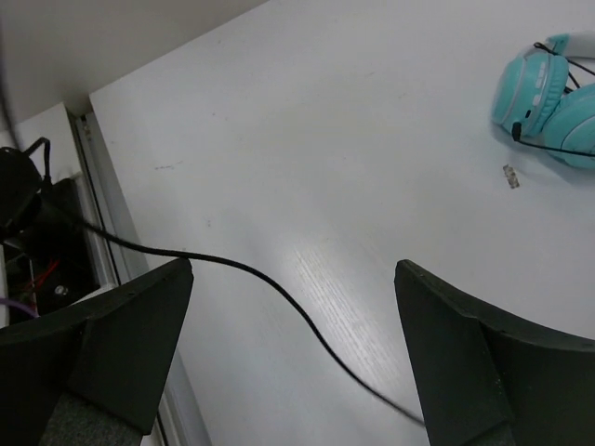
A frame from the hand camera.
How far is the surface at 162,344 from me, looking through this camera? Use m. Tell me briefly. Answer: Around 0.119 m.
Tell me the distance from the viewpoint to the surface at 390,234. Use m. Tell me briefly. Answer: 0.374 m.
Please tell me the depth of the surface at 195,347 as seen from the camera. Use m. Tell me briefly. Answer: Looks like 0.353 m.
distance camera the surface at 178,416
Use m. Tell me briefly. Answer: About 0.324 m from the camera.
How far does the camera sit from the surface at 189,328? Use m. Tell me briefly. Answer: That's 0.365 m.
distance camera the surface at 467,287
Use m. Tell me briefly. Answer: Roughly 0.331 m.
distance camera the surface at 210,261
Use m. Tell me briefly. Answer: I'd say 0.401 m.
How long would a straight line from the surface at 178,416 to the surface at 210,261 be? Use m. Tell me briefly. Answer: The distance is about 0.152 m.
